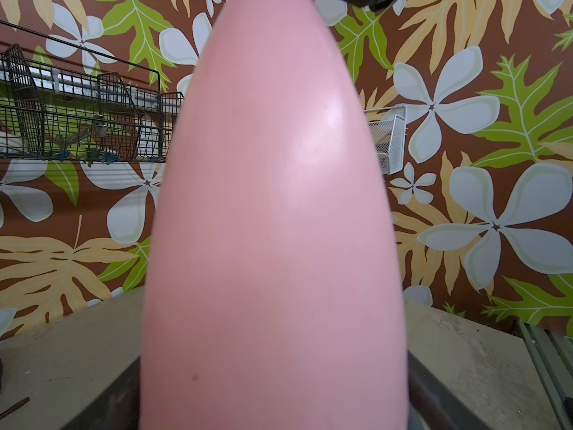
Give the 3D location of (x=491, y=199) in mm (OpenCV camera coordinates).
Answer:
(433, -32, 528)

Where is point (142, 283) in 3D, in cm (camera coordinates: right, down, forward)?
(-35.8, 15.8, 58.1)

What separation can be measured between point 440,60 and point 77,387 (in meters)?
0.839

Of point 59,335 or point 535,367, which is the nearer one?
point 59,335

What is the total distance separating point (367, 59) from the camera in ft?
2.011

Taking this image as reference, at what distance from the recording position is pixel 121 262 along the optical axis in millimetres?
531

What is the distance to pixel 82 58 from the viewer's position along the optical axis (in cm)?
40.8

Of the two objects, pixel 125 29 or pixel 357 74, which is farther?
pixel 357 74

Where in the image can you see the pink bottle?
(274, 224)

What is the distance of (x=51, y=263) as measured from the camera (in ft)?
1.396

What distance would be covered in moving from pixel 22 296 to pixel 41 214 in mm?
136

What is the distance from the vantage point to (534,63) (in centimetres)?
46.0

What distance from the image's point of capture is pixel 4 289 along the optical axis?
1.247ft

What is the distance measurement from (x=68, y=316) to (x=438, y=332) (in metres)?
0.703

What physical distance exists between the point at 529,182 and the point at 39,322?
0.967 m

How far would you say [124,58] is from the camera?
1.518 ft

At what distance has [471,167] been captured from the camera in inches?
21.16

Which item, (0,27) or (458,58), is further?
(458,58)
